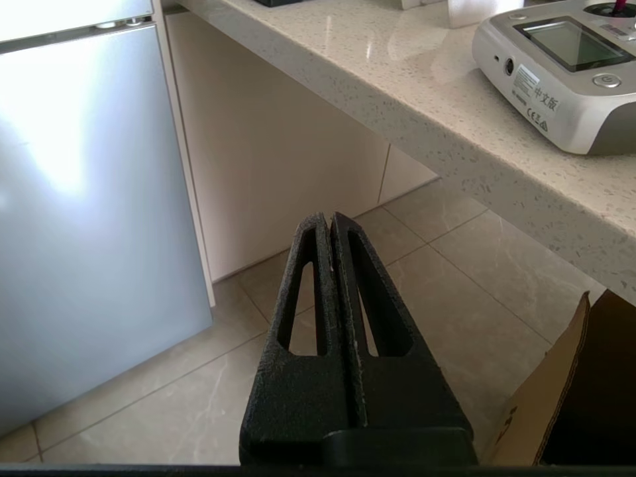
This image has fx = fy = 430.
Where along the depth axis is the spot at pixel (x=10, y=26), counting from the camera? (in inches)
about 19.5 inches
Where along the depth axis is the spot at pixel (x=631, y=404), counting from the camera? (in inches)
about 32.5 inches
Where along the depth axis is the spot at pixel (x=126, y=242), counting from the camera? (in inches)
about 30.6 inches
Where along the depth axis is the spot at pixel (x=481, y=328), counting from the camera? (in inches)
about 45.1 inches
